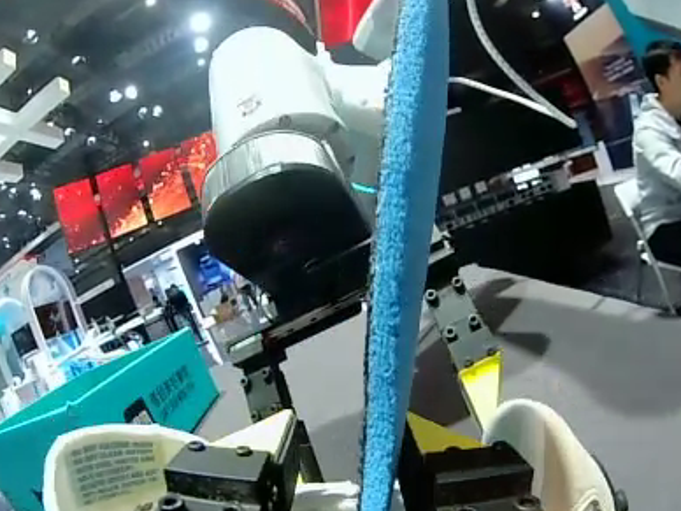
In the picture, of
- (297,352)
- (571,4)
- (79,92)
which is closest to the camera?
(297,352)

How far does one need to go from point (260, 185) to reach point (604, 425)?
0.876 feet

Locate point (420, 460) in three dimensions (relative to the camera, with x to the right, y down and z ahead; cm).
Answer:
(1.9, 5.0, 8.0)

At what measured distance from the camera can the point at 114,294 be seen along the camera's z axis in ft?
18.119

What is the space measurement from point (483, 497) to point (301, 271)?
141 mm

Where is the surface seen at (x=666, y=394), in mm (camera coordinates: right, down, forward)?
(237, 98, 178)

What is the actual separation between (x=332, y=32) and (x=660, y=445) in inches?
225.31

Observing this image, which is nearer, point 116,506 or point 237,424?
point 116,506

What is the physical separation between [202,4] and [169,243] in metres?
3.983

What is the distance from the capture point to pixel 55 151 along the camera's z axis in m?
5.415

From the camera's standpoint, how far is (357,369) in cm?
52.9

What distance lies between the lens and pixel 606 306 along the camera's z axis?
358mm

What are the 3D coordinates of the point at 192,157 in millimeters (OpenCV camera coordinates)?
(-2685, -1795, 6200)

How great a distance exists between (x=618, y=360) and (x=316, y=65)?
1.232ft

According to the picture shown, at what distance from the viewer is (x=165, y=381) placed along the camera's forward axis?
495 mm

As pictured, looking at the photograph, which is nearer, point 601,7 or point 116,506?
point 116,506

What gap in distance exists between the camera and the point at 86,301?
5.280 m

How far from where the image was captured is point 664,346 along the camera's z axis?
227 mm

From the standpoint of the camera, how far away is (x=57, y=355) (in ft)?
13.929

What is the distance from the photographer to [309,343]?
81.2 centimetres

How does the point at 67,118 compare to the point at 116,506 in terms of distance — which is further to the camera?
the point at 67,118

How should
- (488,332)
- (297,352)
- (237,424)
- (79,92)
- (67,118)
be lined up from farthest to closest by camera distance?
(67,118)
(79,92)
(297,352)
(237,424)
(488,332)

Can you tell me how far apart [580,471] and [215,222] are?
0.160 m
